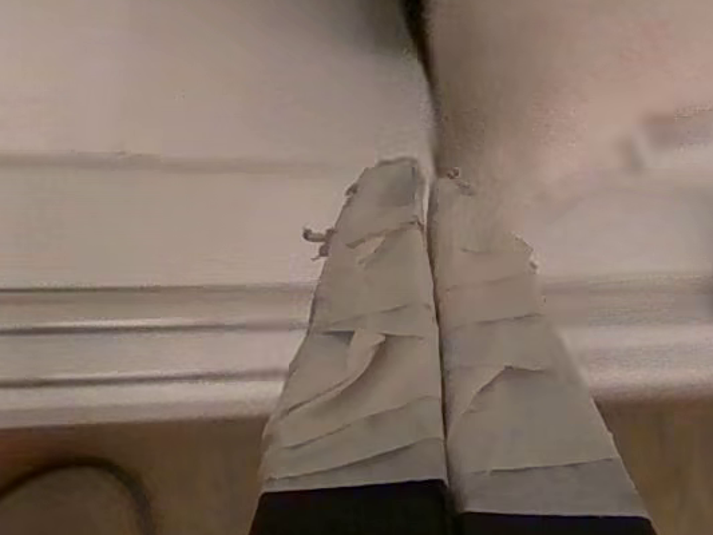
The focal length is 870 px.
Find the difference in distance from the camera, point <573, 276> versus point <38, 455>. 14.1 cm
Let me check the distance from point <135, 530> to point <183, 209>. 26.4 cm
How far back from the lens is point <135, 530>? 71.5 cm
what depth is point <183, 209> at 69.9 cm
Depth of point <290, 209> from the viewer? 73.3 cm
